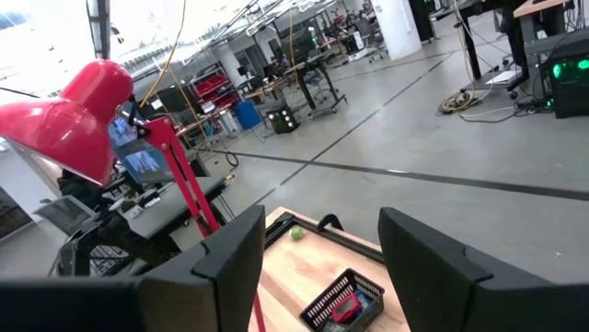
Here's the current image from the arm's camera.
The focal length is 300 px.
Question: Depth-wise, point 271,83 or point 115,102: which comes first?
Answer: Point 115,102, it seems.

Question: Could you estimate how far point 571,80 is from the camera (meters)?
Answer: 2.33 metres.

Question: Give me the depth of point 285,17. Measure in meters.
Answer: It's 5.96 metres away.

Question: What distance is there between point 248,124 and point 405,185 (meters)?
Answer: Around 4.65 metres.

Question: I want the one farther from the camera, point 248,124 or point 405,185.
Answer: I'd go with point 248,124.

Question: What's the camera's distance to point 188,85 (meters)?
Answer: I'd say 5.85 metres.

